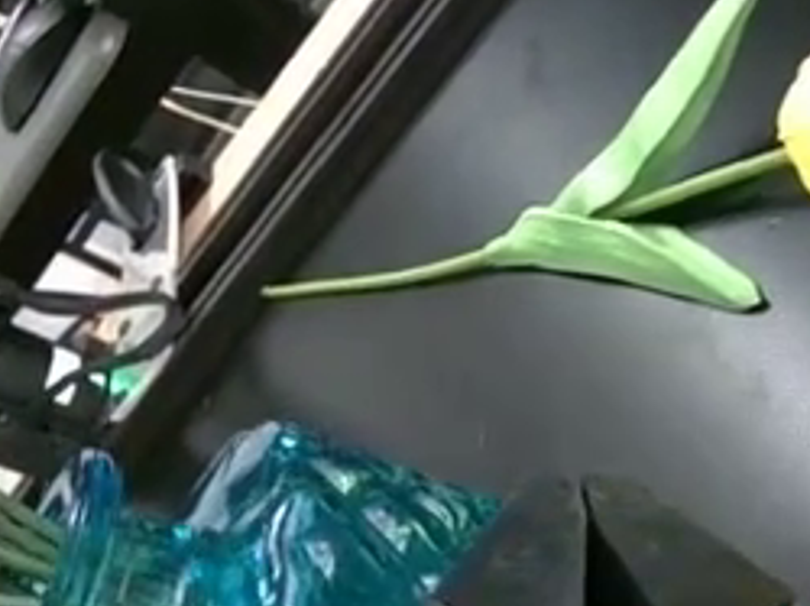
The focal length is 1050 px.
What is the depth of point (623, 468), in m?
0.249
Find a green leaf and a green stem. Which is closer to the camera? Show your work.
Green leaf: at (659, 131), depth ≈ 26.1 cm
Green stem: at (464, 264), depth ≈ 33.5 cm
Comparison: 26.1 < 33.5
Answer: green leaf
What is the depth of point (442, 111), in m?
0.409
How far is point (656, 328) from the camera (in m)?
0.262
